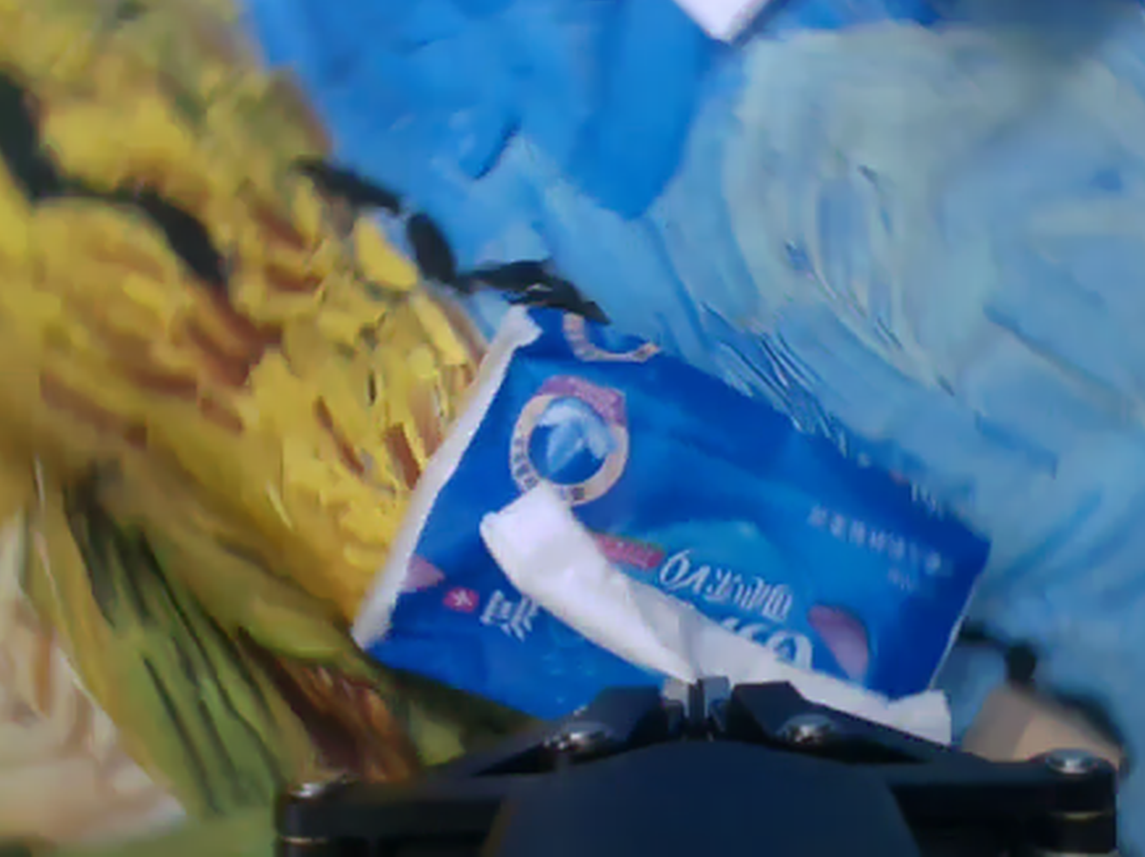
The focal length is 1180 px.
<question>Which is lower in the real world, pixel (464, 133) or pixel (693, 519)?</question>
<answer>pixel (464, 133)</answer>
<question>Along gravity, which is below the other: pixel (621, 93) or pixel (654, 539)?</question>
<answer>pixel (621, 93)</answer>
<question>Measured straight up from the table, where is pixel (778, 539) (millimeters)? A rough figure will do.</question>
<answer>47 mm</answer>
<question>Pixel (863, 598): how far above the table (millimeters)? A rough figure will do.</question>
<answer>50 mm</answer>
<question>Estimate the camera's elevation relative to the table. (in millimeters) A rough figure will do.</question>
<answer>333 mm</answer>
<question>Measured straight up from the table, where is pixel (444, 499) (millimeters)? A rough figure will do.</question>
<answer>40 mm</answer>
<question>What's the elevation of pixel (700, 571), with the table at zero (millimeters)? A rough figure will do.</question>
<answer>50 mm</answer>
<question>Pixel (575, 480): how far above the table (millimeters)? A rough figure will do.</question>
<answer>43 mm</answer>
